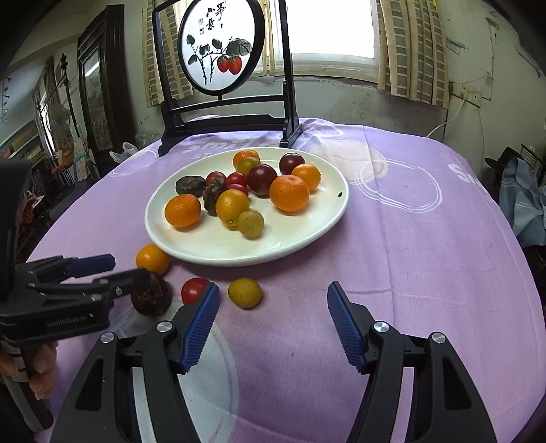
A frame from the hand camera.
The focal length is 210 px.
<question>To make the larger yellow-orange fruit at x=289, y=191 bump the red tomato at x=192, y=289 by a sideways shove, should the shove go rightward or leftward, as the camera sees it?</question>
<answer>leftward</answer>
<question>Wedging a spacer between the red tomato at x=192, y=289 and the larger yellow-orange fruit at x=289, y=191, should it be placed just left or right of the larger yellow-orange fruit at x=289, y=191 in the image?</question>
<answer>left</answer>
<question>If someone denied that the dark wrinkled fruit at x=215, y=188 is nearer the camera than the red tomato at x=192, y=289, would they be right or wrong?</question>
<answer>right</answer>
